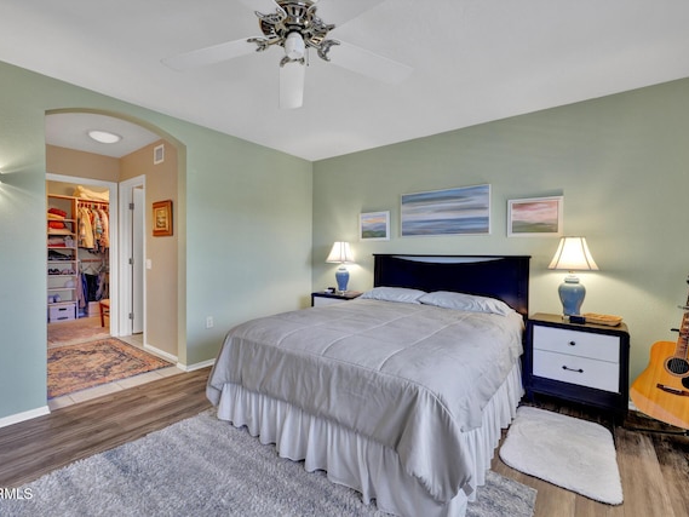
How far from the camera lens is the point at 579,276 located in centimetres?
288

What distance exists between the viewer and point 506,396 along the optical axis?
232 cm

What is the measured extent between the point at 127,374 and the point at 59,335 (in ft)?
7.43

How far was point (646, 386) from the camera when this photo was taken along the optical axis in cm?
225

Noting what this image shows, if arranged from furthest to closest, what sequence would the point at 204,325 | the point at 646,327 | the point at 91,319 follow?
the point at 91,319
the point at 204,325
the point at 646,327

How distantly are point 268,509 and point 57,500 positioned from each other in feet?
3.38

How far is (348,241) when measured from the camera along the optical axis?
173 inches

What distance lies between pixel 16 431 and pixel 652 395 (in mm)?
4184

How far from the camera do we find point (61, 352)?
376 centimetres

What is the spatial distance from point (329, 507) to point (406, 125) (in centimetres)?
320

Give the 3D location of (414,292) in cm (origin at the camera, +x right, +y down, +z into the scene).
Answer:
(71, 34, 338)

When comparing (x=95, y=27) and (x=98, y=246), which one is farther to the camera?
(x=98, y=246)

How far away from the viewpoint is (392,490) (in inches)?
61.3

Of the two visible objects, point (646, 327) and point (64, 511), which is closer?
point (64, 511)

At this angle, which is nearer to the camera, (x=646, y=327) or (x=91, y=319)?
(x=646, y=327)

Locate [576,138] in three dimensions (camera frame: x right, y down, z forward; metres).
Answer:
(1.96, -1.02, 2.87)

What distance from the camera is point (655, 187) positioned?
8.52ft

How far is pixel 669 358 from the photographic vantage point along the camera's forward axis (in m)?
2.20

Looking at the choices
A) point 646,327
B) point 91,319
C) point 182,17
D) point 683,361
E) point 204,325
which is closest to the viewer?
point 182,17

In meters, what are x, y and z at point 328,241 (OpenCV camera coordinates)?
(-0.22, -0.24, 4.62)

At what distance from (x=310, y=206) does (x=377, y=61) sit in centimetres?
308

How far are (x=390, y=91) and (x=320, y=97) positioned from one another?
1.89 feet

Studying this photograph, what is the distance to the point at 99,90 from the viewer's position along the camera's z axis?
8.49ft
